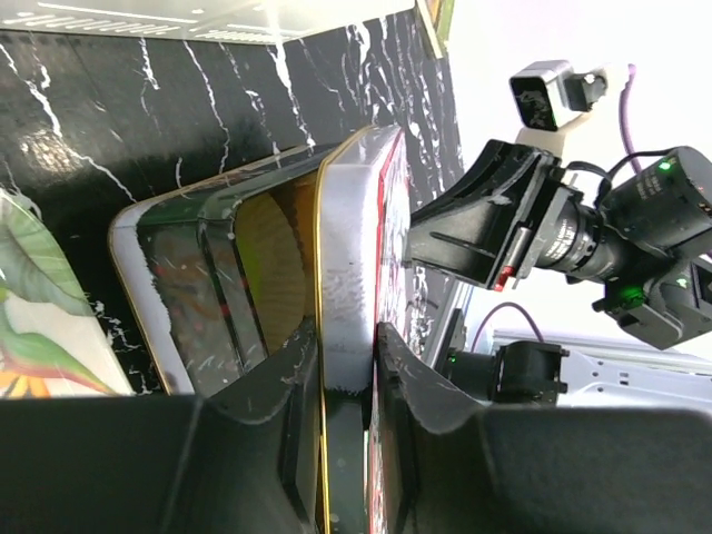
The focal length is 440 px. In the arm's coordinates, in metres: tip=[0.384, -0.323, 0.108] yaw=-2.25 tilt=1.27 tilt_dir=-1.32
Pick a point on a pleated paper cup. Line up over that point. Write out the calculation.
Pleated paper cup: pixel (273, 261)
Spot straight below the gripper: (286, 322)
Gap right in the image ≈ -0.002 m
Gap up in the image ≈ 0.023 m
Image right, in the arm's axes = (cos(yaw), sin(yaw)) = (cos(-2.25), sin(-2.25)) = (-0.628, -0.778)
Image up, in the arm's axes = (-sin(yaw), cos(yaw)) = (0.778, -0.628)
Move = gap right × image right + gap up × image up = -0.002 × (-0.628, -0.778) + 0.023 × (0.778, -0.628) = (0.019, -0.013) m
Target = tip + move = (0.384, -0.323) + (0.019, -0.013) = (0.403, -0.336) m
Length of the move = √(0.019² + (-0.013)²) = 0.023 m
Already lined up (within 0.02 m)? 0.023 ≥ 0.02, so no
